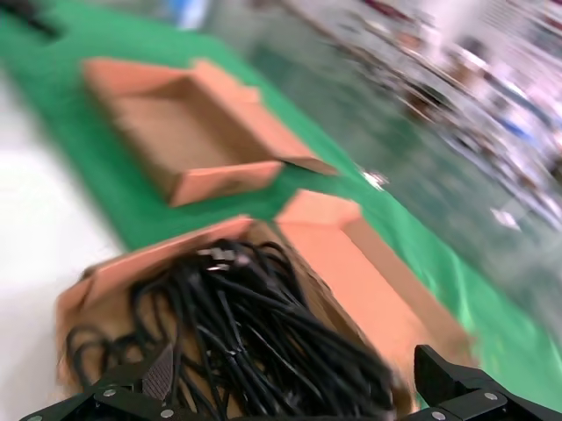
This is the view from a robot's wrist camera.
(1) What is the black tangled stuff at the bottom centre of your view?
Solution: It is a bundle of black cables.
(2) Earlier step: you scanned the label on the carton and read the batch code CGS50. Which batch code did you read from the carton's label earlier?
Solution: The batch code I read was CGS50.
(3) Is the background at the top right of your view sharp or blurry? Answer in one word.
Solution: Blurry
(4) How far off is the spot at pixel [399, 70] from the empty box at [193, 140]? (in feet)
Solution: about 15.1 feet
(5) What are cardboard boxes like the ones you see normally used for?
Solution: They are normally used for storing, packing or shipping items.
